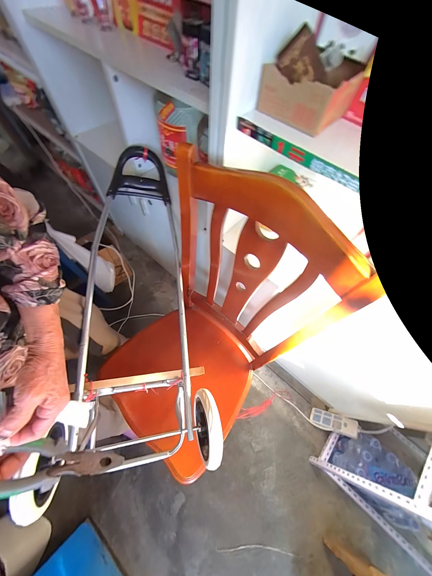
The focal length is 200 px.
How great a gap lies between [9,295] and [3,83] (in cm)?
196.8

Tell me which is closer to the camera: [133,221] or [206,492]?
[206,492]

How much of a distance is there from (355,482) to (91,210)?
2207 mm

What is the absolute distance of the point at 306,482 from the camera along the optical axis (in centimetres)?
87.5

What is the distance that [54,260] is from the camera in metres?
0.303

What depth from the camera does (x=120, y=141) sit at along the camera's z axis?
108.1cm

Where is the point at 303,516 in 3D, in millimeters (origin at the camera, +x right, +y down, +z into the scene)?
(356, 926, 821)

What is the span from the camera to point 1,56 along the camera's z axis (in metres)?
1.017

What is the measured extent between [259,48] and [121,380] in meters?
0.702

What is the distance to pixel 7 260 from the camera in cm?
26.3

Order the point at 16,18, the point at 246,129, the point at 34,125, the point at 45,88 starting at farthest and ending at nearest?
1. the point at 34,125
2. the point at 45,88
3. the point at 16,18
4. the point at 246,129

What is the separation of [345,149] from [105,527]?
4.826 ft

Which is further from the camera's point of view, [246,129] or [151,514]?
[151,514]

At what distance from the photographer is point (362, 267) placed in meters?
0.290

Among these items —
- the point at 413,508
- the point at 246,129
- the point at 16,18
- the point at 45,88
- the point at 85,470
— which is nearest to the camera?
the point at 85,470

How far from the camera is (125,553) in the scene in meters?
0.759

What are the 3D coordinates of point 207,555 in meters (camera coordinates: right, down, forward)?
(-0.033, 1.012, 0.763)

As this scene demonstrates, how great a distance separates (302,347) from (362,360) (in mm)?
210

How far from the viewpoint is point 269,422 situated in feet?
3.222

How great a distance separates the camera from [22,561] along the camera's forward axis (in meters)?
0.649

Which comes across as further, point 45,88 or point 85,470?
point 45,88

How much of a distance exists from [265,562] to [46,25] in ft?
6.688

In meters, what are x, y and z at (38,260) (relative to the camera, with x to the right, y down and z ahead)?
(-0.249, -0.039, 0.283)
